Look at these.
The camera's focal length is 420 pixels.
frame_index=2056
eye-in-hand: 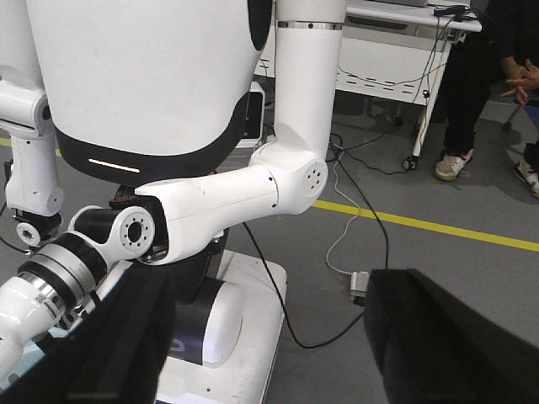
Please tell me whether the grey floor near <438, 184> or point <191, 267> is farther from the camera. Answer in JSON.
{"estimate": "grey floor near <438, 184>"}

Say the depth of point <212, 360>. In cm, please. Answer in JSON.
{"estimate_cm": 88.1}

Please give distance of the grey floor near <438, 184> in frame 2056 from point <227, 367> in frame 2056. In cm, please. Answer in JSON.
{"estimate_cm": 165.4}

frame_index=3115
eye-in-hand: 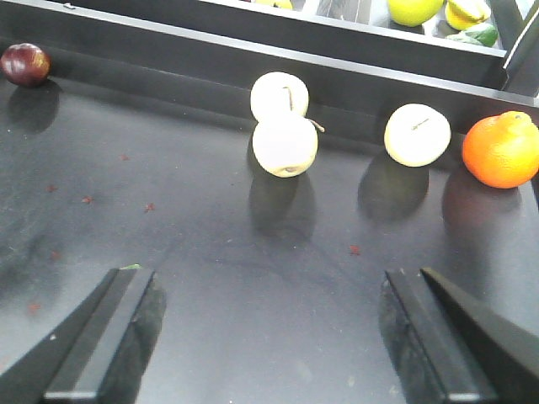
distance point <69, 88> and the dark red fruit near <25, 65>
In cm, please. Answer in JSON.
{"estimate_cm": 6.3}

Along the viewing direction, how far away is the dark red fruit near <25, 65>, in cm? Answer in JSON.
{"estimate_cm": 59.1}

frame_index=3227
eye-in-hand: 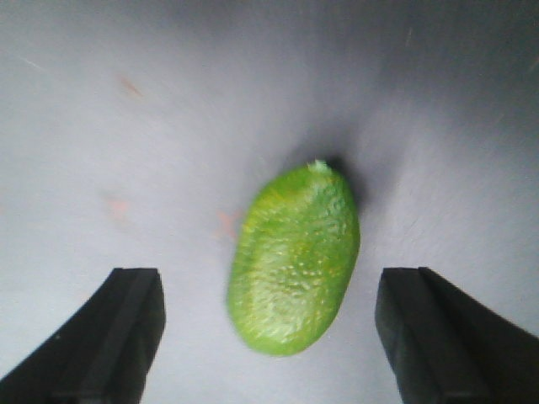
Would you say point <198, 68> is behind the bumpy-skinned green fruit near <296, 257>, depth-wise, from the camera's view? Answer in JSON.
{"estimate": true}

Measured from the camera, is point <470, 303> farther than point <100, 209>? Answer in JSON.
{"estimate": false}

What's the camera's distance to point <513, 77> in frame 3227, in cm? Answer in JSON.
{"estimate_cm": 18.5}

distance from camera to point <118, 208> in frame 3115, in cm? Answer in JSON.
{"estimate_cm": 49.2}

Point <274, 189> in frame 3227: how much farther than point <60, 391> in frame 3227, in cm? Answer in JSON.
{"estimate_cm": 10.0}

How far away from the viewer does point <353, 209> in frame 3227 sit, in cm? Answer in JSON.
{"estimate_cm": 17.0}

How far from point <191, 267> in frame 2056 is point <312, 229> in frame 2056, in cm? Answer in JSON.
{"estimate_cm": 92.8}

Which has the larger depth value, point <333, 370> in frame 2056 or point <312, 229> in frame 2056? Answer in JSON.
{"estimate": "point <312, 229> in frame 2056"}

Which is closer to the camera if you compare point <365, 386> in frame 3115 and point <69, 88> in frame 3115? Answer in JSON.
{"estimate": "point <365, 386> in frame 3115"}

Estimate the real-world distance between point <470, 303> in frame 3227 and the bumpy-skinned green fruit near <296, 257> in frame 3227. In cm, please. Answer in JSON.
{"estimate_cm": 7.3}

